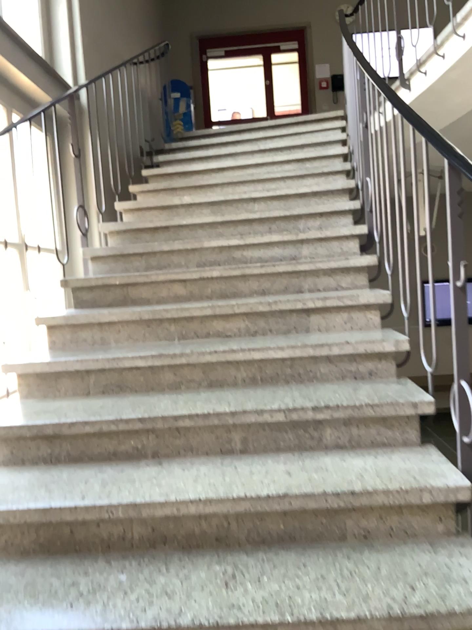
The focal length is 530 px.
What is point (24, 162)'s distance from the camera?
3221 millimetres

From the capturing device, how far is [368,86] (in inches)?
105

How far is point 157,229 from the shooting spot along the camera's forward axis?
10.6 ft

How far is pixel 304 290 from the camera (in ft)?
8.37

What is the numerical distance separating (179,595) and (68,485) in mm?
580

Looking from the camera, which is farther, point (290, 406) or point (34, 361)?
point (34, 361)

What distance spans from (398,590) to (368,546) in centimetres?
16

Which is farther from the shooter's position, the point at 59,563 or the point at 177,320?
the point at 177,320

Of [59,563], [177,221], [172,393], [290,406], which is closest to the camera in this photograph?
[59,563]

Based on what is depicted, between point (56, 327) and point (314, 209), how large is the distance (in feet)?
5.55

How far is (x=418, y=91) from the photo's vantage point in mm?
3816

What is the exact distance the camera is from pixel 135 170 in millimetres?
4367

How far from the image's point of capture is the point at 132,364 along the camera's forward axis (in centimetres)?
212

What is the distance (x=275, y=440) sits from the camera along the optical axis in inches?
69.4

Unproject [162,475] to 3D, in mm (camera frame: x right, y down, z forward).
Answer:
(-232, 533, 1694)

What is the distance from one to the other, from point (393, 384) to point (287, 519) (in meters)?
0.67

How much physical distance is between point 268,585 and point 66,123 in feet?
9.36

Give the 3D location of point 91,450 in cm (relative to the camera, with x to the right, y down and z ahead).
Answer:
(-50, 49, 183)

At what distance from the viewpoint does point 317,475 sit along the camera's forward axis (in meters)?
1.60

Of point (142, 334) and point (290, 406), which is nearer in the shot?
point (290, 406)

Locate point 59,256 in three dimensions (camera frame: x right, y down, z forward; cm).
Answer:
(-94, -28, 282)

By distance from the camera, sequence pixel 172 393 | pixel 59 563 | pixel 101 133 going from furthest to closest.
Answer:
pixel 101 133, pixel 172 393, pixel 59 563

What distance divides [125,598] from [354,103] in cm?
254
